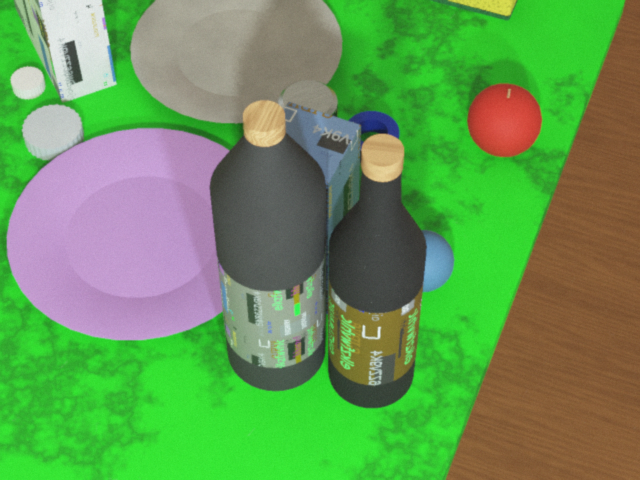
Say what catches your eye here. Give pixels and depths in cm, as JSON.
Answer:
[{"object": "plate", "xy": [121, 235], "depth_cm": 127.5}, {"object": "cap", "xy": [28, 82], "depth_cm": 138.1}]

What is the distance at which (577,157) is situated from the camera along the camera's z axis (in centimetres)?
240.4

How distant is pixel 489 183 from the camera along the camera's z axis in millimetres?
1317

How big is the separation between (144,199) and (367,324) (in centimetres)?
33.4

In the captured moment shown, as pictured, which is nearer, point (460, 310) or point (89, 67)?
point (460, 310)

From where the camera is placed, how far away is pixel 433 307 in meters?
1.231

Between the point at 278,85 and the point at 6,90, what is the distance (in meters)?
0.281

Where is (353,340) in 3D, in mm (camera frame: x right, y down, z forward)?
(27, 81, 1087)

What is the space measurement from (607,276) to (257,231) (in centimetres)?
136.5

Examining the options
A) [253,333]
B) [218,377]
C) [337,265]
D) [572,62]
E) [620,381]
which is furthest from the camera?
[620,381]

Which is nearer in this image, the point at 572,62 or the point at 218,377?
the point at 218,377

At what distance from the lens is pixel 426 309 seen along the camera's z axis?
1229 millimetres

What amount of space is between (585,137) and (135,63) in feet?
4.057

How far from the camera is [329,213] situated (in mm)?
1108

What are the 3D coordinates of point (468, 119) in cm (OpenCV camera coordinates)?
(14.5, -11.8, 131.6)

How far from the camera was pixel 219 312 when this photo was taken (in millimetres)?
1210

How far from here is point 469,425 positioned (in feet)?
6.834

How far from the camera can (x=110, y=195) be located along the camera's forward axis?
4.279 ft
